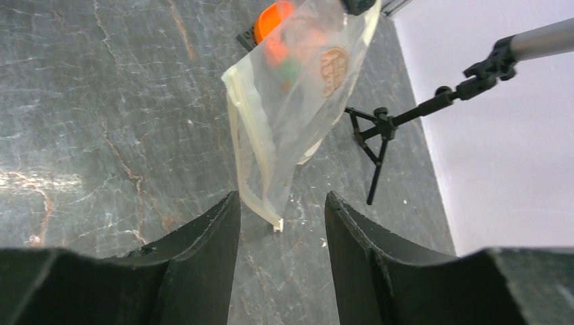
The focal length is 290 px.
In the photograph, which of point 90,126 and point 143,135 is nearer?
point 90,126

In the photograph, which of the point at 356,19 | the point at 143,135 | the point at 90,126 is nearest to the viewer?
the point at 356,19

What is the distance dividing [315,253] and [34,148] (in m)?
0.30

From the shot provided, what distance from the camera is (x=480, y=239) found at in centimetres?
58.0

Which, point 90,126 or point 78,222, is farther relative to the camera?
point 90,126

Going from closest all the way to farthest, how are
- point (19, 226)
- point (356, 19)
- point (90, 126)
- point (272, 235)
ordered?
point (356, 19)
point (19, 226)
point (90, 126)
point (272, 235)

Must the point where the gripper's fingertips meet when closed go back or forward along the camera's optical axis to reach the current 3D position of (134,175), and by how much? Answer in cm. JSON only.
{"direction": "forward", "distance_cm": 11.1}

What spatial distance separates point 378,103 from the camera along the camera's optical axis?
56.8cm

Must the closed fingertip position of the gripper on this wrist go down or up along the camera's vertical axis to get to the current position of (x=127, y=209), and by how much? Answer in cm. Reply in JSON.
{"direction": "down", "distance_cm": 2.3}

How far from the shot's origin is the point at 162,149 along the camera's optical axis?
283 millimetres

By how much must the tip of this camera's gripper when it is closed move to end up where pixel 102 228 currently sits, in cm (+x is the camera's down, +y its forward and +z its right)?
(3.6, 8.4, -14.6)

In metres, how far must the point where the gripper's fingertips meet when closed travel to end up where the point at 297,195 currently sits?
0.22

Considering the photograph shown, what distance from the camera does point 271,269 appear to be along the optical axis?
0.32m

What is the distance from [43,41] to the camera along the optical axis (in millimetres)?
247

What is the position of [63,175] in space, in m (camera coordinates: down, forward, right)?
(0.009, 0.228, -0.175)

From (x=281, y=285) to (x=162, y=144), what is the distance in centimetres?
19.4

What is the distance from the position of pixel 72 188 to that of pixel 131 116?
3.21 inches

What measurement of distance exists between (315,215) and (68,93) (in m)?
0.29

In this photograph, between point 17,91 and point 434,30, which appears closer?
point 17,91

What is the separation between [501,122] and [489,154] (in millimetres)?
65

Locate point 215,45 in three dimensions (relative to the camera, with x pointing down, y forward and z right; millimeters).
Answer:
(-147, 361, -87)

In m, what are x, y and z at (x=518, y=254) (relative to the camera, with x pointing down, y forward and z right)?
(0.011, 0.034, 0.027)

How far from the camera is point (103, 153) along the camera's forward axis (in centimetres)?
25.0

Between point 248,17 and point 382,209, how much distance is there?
1.171 feet

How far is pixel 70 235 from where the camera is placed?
0.22 m

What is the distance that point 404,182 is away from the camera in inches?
21.28

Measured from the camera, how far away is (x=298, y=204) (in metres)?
0.37
